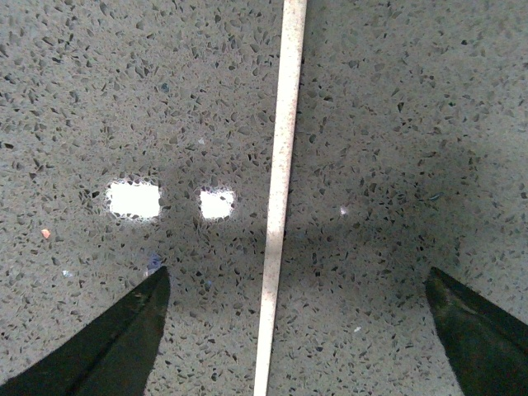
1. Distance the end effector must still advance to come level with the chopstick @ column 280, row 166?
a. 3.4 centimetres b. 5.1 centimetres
a
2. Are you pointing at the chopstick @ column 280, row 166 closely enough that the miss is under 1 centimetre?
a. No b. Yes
a
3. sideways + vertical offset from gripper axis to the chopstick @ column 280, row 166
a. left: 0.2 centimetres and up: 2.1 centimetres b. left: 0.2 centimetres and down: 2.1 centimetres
a
